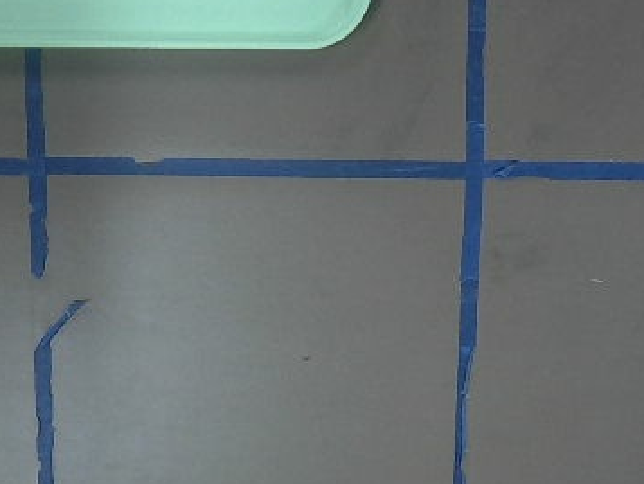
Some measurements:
<question>Tell me the distance between the camera and the surface at (619, 218). Round it.</question>
<answer>46cm</answer>
<question>Estimate how far the surface at (596, 247) lies from the surface at (619, 218) in the physical scene. Round it.</question>
<answer>2cm</answer>
<question>Can you tell how far the surface at (373, 391) is from the camera? Round it.</question>
<answer>48cm</answer>
